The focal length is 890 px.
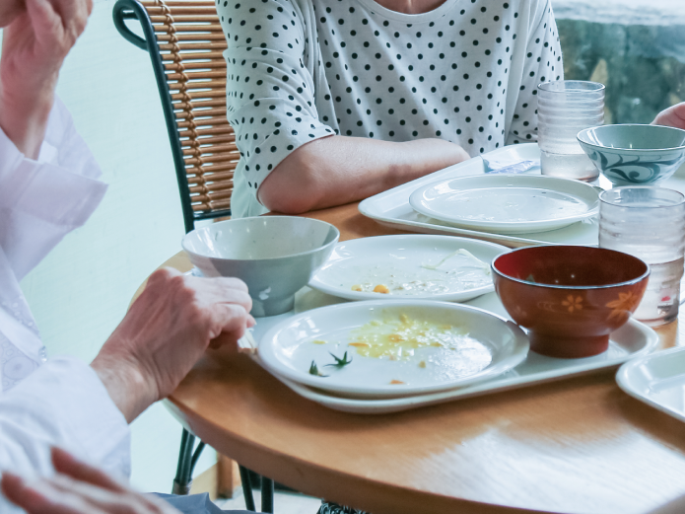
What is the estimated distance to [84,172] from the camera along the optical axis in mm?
1305

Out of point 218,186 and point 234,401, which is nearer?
point 234,401

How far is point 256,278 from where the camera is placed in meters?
1.04

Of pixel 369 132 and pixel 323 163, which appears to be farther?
pixel 369 132

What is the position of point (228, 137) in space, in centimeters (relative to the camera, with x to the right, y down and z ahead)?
(-28, -30, 222)

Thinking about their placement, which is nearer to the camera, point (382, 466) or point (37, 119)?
point (382, 466)

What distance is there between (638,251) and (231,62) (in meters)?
0.98

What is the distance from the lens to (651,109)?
2547 mm

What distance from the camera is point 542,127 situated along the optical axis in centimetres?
159

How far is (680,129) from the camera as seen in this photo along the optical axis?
1471 mm

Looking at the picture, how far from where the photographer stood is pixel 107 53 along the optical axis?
217 cm

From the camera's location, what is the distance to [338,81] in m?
1.91

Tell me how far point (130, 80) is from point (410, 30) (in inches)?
29.7

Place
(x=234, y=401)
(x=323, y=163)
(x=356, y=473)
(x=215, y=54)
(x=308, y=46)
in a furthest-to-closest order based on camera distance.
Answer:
(x=215, y=54) > (x=308, y=46) > (x=323, y=163) > (x=234, y=401) > (x=356, y=473)

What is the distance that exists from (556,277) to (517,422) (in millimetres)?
244

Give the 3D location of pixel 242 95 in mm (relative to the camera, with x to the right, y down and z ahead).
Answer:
(-186, -302, 1670)

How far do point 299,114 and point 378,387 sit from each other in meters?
0.89

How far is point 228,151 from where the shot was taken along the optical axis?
2.22 m

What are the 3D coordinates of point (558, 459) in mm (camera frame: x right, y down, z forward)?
(184, 172, 754)

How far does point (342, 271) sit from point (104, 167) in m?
1.20

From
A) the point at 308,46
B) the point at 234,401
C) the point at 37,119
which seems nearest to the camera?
the point at 234,401

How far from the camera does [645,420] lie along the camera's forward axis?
81cm

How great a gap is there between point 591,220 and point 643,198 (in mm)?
230
